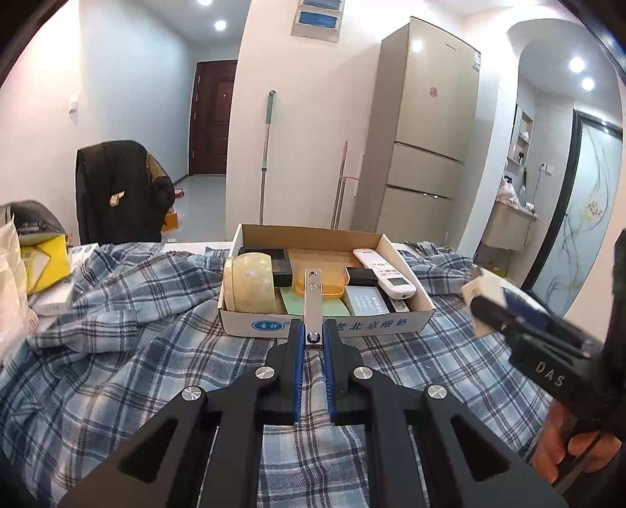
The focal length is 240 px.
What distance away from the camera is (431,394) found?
6.1cm

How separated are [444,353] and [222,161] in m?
4.289

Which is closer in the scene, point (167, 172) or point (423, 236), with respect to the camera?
point (423, 236)

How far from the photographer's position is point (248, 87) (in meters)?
1.206

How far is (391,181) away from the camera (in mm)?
1197

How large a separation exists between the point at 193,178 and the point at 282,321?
13.909 feet

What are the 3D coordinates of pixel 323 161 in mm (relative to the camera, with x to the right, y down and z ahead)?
(74, -700, 1546)

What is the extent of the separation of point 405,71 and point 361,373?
1379mm

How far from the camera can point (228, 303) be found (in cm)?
20.9

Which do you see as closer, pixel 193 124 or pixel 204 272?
pixel 204 272

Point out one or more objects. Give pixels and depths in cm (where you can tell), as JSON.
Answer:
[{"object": "slim metal nail clipper", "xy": [313, 301]}, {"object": "blue plaid cloth", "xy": [137, 352], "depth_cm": 17.6}, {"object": "cardboard box", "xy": [415, 317], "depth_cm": 25.2}, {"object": "orange block", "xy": [333, 283], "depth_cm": 29.1}, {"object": "white remote", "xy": [384, 271], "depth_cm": 32.1}]

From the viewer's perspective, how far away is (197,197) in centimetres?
274.3

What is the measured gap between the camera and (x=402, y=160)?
1.134 metres

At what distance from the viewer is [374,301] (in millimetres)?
280

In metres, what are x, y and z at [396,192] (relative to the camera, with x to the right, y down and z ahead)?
(0.460, -0.394, 1.230)

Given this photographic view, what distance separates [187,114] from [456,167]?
3976mm

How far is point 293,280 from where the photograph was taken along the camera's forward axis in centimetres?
31.7

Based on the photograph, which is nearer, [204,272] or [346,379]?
[346,379]
